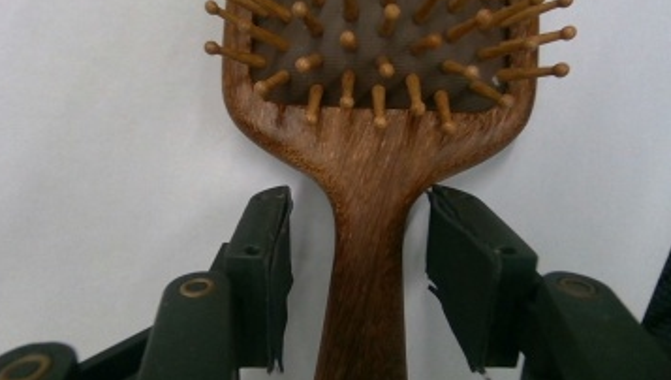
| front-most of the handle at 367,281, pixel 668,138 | The handle at 367,281 |
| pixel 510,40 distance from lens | 8.8 cm |
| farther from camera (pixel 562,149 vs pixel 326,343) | Pixel 562,149 |
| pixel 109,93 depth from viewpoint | 12.3 cm |
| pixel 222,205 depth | 11.9 cm |
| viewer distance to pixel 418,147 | 10.1 cm |
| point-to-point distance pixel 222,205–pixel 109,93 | 5.0 cm |
